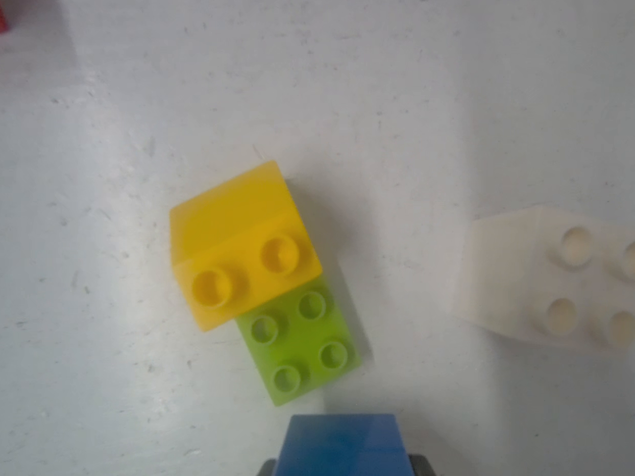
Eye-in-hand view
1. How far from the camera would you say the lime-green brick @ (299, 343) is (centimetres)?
The lime-green brick @ (299, 343) sits 10.2 centimetres from the camera.
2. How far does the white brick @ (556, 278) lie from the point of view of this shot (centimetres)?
The depth of the white brick @ (556, 278) is 8.5 centimetres.
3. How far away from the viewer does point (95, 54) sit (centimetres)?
Point (95, 54) lies at roughly 10.8 centimetres from the camera.
